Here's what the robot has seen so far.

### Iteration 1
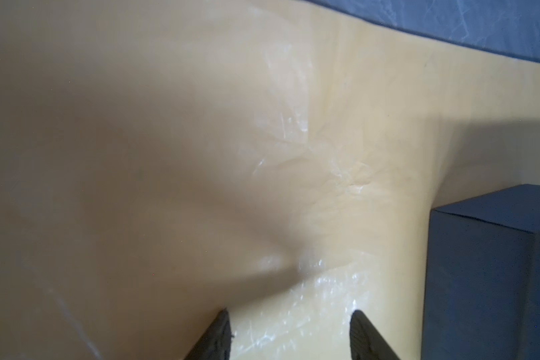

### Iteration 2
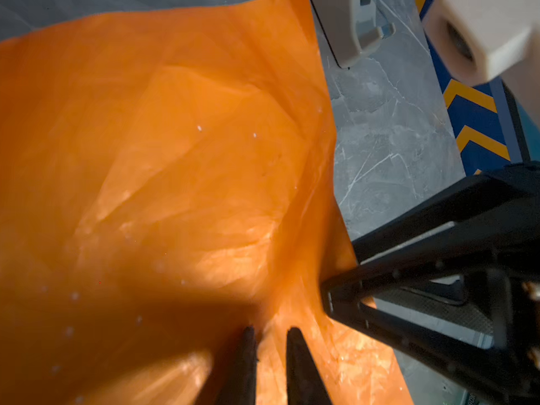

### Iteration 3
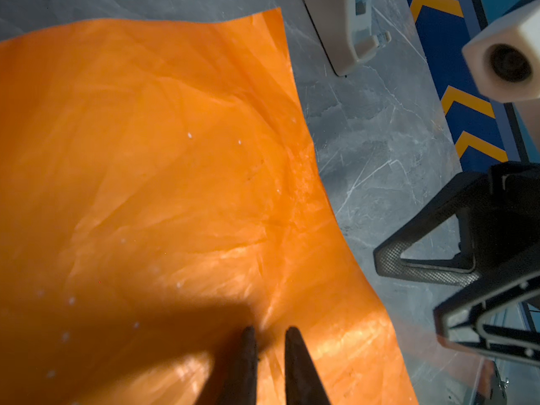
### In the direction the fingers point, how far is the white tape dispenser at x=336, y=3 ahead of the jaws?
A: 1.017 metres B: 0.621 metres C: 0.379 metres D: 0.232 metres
D: 0.232 metres

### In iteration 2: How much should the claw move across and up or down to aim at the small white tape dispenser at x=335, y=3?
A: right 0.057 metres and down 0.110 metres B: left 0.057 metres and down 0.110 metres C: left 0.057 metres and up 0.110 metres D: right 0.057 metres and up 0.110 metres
D: right 0.057 metres and up 0.110 metres

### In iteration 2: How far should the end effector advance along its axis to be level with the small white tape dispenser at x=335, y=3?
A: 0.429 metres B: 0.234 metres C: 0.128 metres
B: 0.234 metres

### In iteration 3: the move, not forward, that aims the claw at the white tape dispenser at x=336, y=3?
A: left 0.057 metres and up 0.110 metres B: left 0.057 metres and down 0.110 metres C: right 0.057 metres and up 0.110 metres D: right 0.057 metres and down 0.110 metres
C: right 0.057 metres and up 0.110 metres

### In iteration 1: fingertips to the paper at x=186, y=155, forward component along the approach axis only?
0.016 metres

